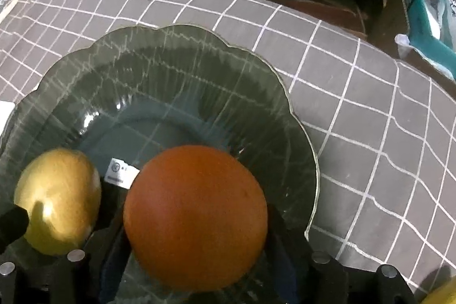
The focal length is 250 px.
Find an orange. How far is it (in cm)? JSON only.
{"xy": [196, 216], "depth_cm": 7.5}
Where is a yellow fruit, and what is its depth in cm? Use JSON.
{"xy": [58, 199], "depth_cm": 13.0}
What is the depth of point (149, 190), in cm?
8.1
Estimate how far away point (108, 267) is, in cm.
7.2
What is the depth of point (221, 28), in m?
0.201
